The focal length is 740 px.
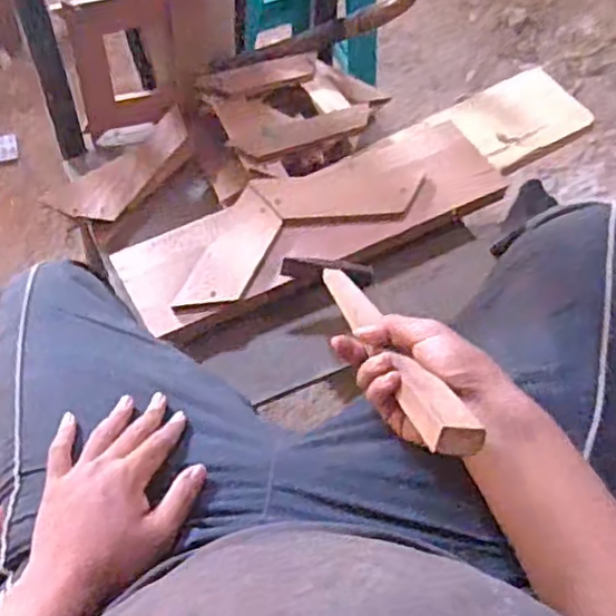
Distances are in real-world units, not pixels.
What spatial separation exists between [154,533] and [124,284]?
0.310 meters

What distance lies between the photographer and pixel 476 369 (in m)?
0.509

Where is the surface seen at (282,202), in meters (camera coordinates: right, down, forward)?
(-0.029, -0.109, 0.785)

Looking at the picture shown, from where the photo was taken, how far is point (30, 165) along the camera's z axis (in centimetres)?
138.4

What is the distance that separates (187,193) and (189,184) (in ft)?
0.035

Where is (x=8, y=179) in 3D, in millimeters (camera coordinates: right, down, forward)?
(-568, -242, 1379)

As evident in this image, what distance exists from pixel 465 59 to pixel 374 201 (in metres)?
0.991

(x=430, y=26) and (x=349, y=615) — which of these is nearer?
(x=349, y=615)

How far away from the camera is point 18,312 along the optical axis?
0.667m

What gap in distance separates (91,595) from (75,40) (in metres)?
0.612

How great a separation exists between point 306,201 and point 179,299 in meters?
0.178

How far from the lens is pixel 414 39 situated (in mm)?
1652

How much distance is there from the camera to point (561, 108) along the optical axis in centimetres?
92.2

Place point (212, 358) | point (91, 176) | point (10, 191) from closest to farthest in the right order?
1. point (212, 358)
2. point (91, 176)
3. point (10, 191)

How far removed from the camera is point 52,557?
453mm

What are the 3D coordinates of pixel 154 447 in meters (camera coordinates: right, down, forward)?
(-0.113, 0.102, 0.525)

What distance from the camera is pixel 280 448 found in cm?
55.2

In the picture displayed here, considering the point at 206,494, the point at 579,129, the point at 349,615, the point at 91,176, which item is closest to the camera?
the point at 349,615

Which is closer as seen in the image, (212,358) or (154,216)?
(212,358)

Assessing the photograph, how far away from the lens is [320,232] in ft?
2.545

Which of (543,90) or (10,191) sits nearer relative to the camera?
(543,90)

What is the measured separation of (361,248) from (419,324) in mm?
248

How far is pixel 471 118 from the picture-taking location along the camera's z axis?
93.1 cm
